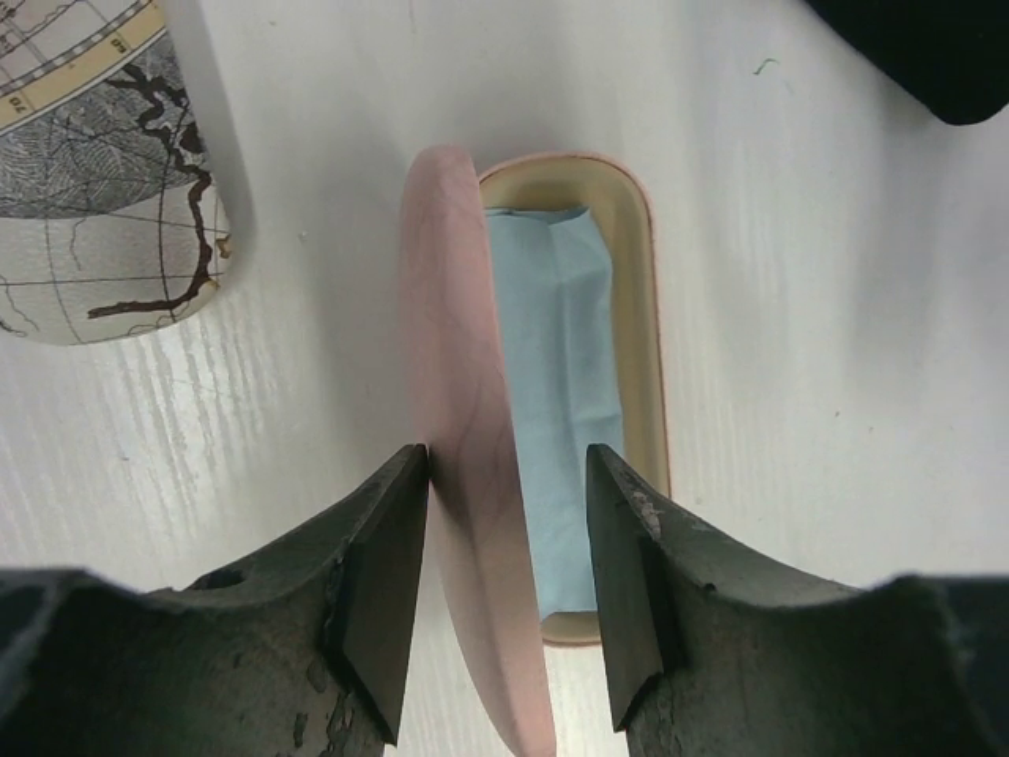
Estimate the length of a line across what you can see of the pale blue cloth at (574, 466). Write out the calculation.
Real size ≈ 13.9 cm
Opposite edges: (546, 212), (590, 611)
Size in pixels = √((590 - 546)² + (611 - 212)²) = 401 px
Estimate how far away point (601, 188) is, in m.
0.188
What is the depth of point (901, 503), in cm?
27.0
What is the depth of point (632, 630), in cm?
9.1
